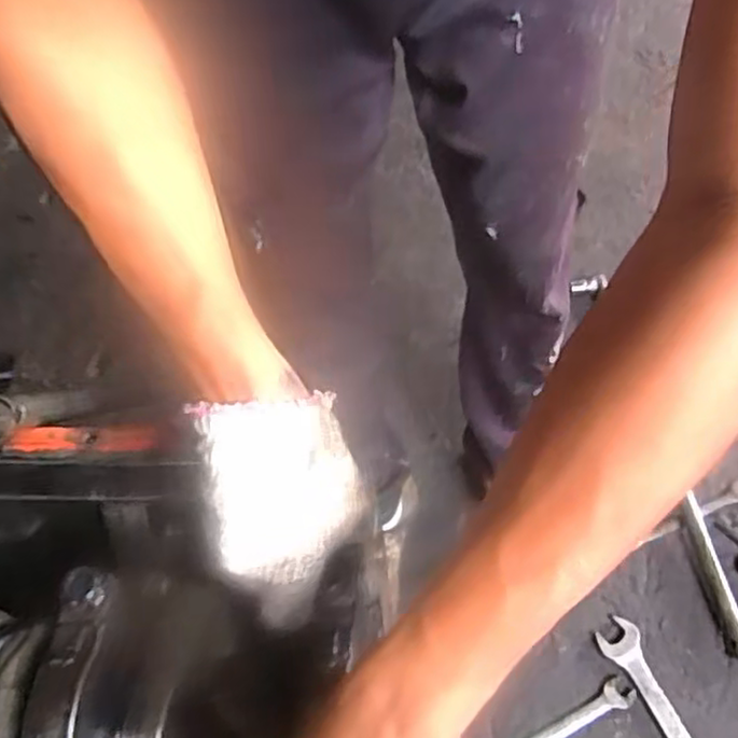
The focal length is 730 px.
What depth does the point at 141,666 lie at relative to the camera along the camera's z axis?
0.492 metres

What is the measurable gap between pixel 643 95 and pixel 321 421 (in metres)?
1.383

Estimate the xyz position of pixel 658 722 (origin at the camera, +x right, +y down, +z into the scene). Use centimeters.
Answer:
(37.0, 45.1, 87.1)

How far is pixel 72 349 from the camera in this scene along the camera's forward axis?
132.4 cm

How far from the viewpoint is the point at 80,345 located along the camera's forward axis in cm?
132.9

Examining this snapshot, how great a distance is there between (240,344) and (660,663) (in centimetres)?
80.5

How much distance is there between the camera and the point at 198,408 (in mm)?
384

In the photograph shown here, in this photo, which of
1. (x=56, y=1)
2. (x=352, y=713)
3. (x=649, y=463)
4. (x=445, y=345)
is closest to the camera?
(x=649, y=463)

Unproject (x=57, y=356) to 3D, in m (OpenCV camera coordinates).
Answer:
(-0.533, -0.017, 1.322)

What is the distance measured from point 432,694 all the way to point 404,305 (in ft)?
3.663

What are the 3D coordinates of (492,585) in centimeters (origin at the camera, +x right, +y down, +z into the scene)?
(4.9, 8.7, 28.2)

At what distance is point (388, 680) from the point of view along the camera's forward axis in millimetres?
301

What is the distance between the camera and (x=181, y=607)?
1.759 ft

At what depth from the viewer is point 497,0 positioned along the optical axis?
0.530 meters

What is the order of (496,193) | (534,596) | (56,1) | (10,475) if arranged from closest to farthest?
(534,596) → (56,1) → (10,475) → (496,193)

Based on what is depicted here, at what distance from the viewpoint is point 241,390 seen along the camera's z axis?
1.230ft

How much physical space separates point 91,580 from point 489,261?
42.9cm

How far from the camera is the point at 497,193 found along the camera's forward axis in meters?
0.624

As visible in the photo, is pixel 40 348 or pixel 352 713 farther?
pixel 40 348

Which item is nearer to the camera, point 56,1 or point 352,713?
point 352,713

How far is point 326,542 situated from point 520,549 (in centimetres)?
13.1

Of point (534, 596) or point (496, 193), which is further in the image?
point (496, 193)
